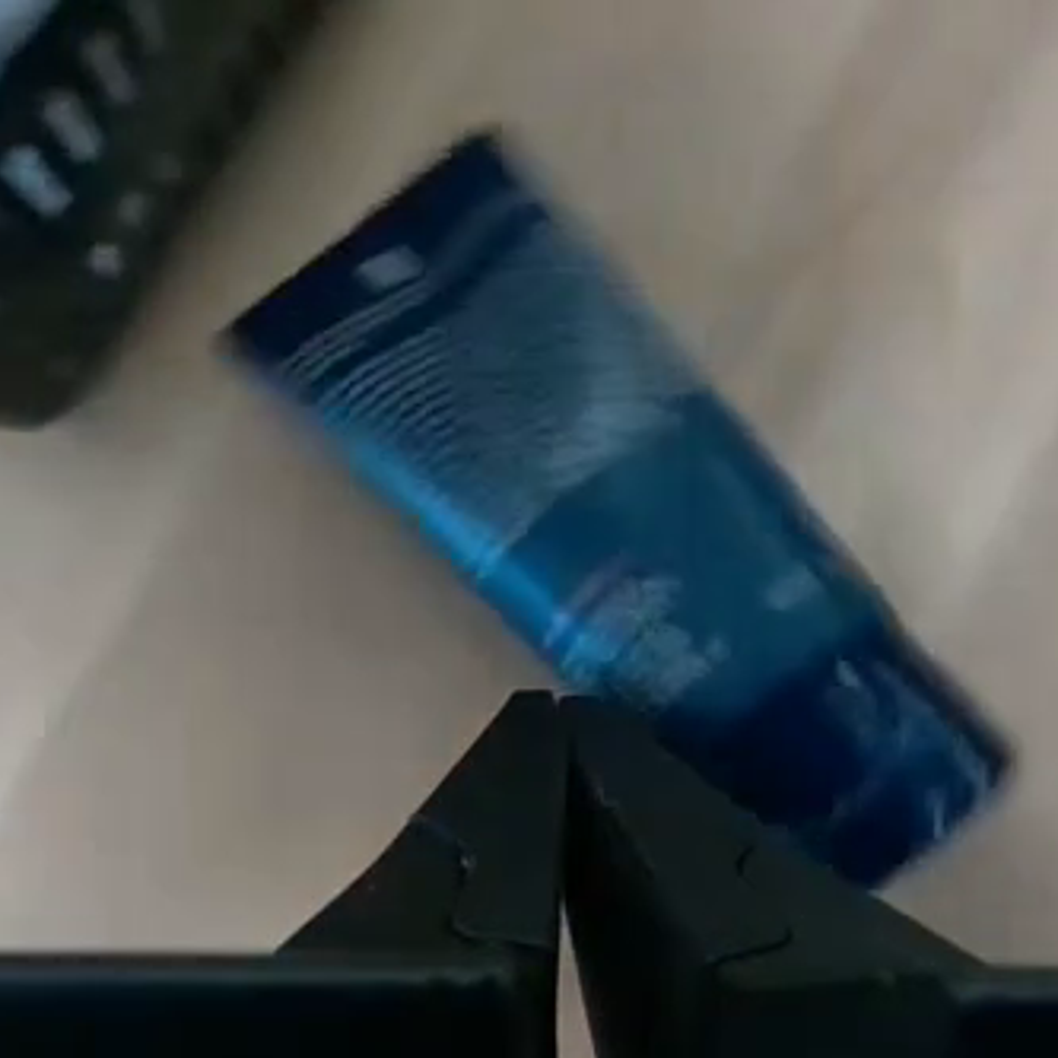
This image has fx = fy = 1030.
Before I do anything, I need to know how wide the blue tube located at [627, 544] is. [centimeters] 3.5
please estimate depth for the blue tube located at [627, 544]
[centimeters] 11.3
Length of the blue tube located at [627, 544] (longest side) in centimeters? 9.7
